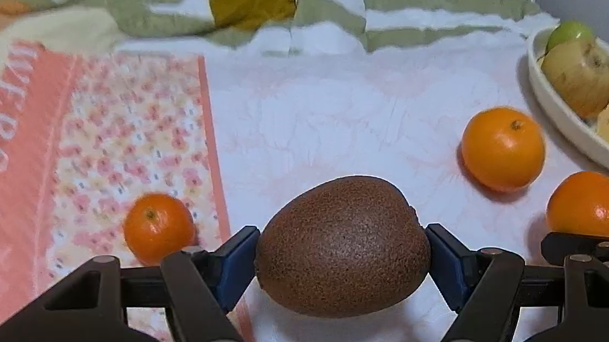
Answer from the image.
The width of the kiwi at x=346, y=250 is 0.06 m.
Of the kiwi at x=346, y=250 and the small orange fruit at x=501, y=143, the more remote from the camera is the small orange fruit.
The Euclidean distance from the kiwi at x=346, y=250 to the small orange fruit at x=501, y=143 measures 0.15 m.
